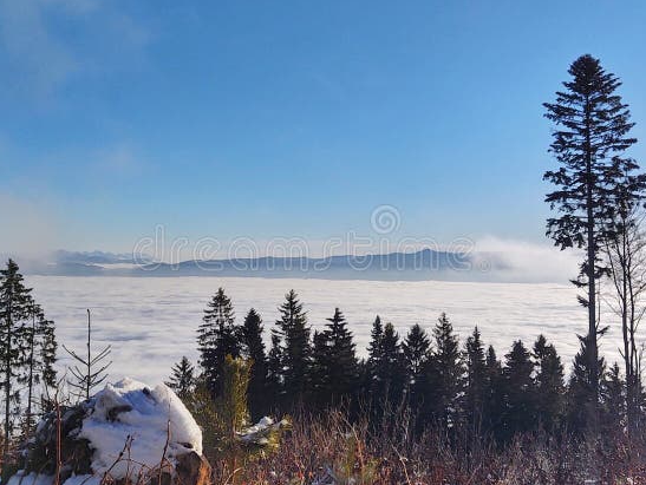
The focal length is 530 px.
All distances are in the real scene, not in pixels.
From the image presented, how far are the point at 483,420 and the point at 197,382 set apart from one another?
102 ft

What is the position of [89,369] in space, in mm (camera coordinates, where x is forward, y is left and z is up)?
(7035, 3156, -1726)

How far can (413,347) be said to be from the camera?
125 feet

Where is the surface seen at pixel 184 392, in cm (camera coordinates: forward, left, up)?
(820, 217, -235)

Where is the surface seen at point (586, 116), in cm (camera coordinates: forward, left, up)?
(1876, -931, 446)

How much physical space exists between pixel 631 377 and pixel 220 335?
22.3m

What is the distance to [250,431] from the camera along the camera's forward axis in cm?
672

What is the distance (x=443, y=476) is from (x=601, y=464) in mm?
5188

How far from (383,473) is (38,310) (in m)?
25.4

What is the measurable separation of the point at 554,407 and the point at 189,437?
36.0 m

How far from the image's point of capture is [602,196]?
18.1 meters

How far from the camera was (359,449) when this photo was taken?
8.17ft

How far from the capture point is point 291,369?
1382 inches

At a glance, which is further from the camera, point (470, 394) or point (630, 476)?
point (470, 394)

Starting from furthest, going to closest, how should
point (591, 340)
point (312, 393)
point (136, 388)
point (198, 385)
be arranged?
1. point (312, 393)
2. point (591, 340)
3. point (198, 385)
4. point (136, 388)

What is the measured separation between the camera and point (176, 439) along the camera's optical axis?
3.41 m

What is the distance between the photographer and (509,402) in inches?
1408

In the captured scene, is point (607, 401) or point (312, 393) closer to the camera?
point (607, 401)

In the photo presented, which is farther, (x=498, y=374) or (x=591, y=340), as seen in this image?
(x=498, y=374)

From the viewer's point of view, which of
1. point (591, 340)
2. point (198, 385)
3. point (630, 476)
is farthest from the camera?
point (591, 340)

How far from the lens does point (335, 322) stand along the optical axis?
3549 cm

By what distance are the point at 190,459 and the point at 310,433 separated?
11.6 meters

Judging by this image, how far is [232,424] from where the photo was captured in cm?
691
